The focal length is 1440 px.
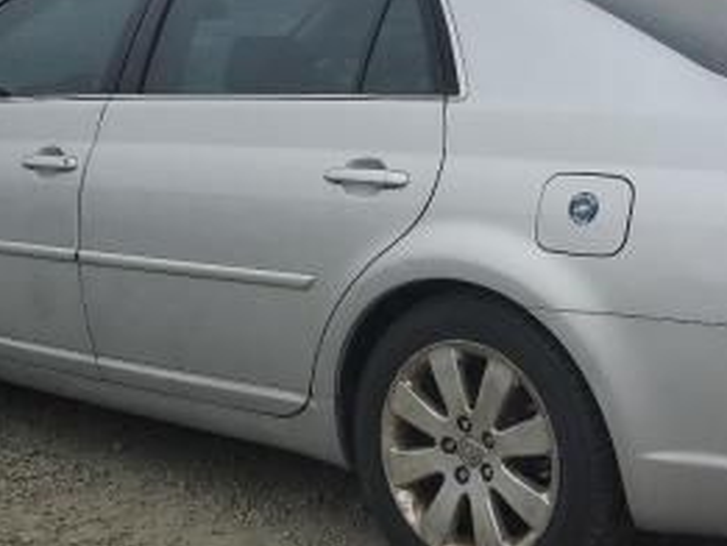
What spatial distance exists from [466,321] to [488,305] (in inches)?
2.4

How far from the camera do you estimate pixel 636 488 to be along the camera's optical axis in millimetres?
2761

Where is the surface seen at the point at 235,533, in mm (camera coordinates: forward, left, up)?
(3590, 315, -645)

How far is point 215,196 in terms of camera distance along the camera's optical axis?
3464 millimetres

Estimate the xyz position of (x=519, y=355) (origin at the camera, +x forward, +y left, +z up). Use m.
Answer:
(2.89, -0.32, -0.17)

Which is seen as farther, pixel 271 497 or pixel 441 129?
pixel 271 497

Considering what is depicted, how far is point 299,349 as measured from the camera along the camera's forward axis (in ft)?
10.9

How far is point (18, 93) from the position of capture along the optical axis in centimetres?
417

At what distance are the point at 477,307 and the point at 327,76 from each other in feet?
2.52

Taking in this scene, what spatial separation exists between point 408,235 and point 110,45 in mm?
1274

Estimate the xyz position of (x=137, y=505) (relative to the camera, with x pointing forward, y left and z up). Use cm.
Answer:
(379, 58, -61)

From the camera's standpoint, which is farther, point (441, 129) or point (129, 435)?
point (129, 435)

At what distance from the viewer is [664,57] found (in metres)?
2.86

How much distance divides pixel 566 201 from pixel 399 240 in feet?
1.39

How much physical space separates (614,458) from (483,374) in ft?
1.13

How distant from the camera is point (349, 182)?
10.5 feet

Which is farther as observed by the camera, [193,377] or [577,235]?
[193,377]

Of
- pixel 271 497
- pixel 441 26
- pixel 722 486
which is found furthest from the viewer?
pixel 271 497

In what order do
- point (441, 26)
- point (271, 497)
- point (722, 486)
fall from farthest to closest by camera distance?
point (271, 497)
point (441, 26)
point (722, 486)

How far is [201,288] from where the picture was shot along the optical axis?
3.50 m

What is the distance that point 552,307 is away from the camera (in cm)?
279

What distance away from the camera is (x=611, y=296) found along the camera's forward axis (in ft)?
8.92

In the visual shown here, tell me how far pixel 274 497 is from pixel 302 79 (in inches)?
44.5
